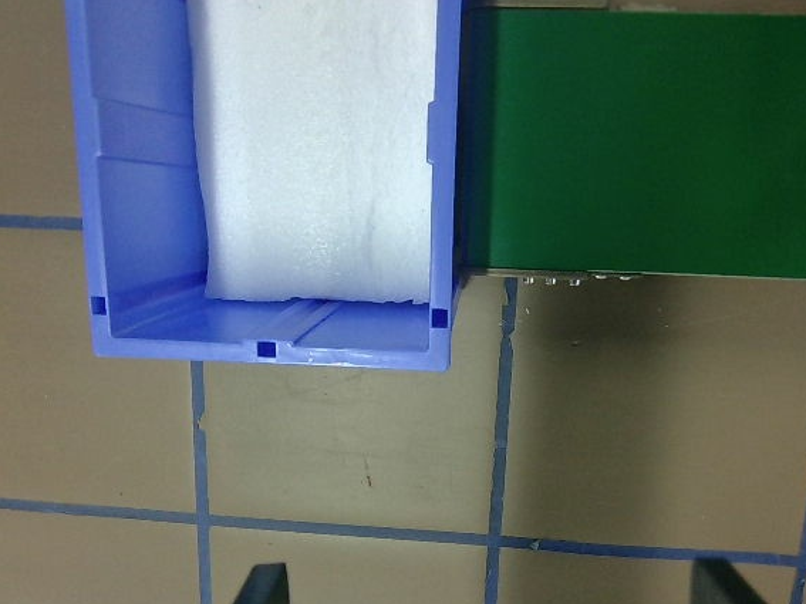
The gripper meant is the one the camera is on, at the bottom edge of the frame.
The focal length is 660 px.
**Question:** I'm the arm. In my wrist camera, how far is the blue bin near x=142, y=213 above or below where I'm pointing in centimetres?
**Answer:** up by 10.6

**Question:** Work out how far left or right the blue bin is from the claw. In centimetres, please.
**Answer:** left by 18.8

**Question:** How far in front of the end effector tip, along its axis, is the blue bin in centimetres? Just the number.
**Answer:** 24.6

